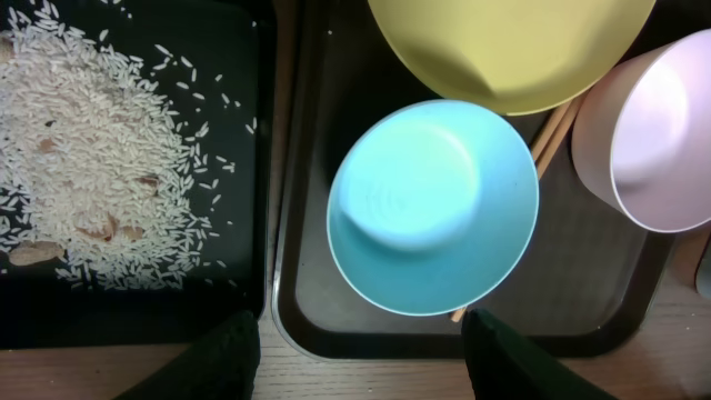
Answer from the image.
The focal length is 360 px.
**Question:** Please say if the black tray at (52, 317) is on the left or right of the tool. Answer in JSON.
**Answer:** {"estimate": "left"}

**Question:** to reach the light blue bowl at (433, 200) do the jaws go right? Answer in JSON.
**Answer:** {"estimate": true}

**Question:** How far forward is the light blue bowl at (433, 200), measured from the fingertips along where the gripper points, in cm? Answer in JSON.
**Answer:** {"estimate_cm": 14.4}

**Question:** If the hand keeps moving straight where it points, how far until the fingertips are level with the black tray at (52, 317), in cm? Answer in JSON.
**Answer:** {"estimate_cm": 8.2}

